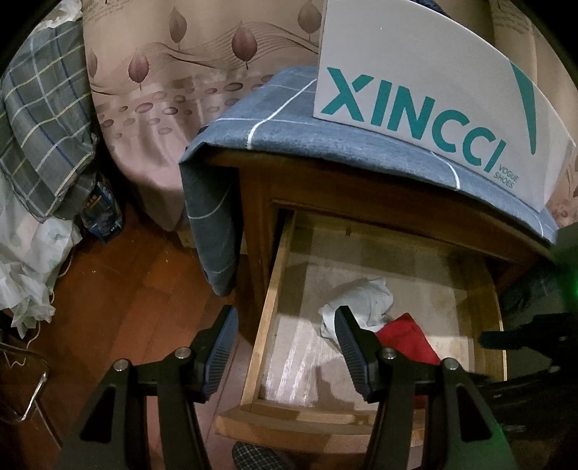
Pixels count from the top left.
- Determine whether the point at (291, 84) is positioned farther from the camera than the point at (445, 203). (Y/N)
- Y
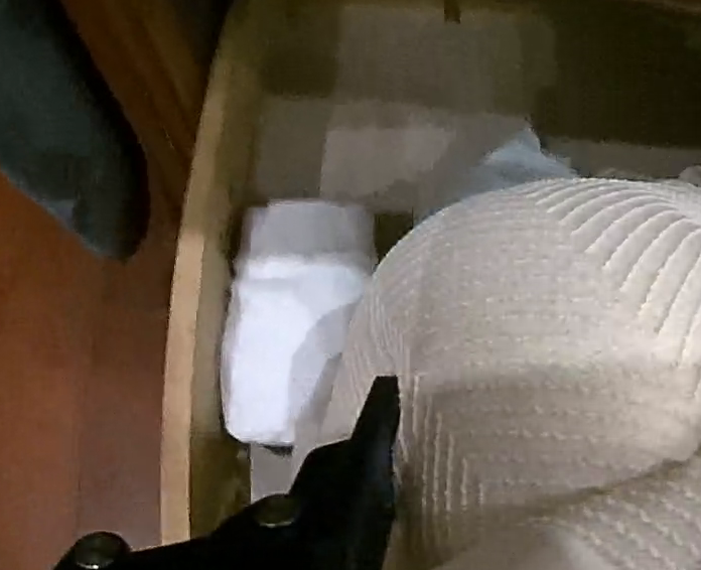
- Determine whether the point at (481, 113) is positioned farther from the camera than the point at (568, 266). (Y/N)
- Y
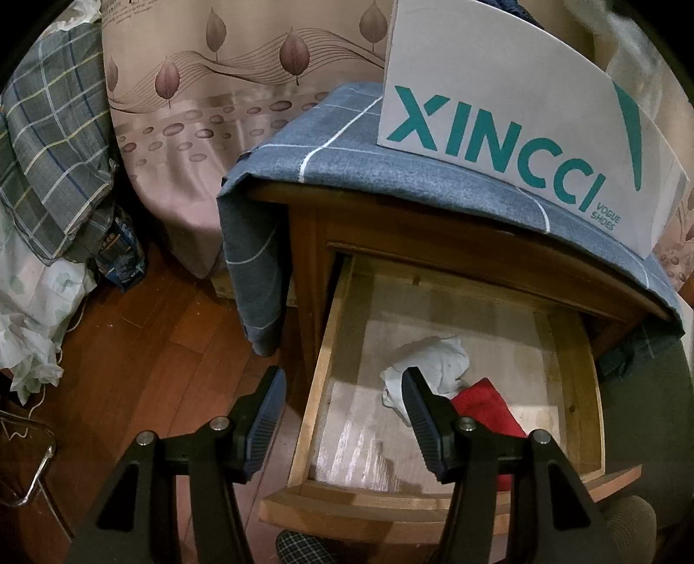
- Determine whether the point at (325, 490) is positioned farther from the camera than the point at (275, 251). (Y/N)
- N
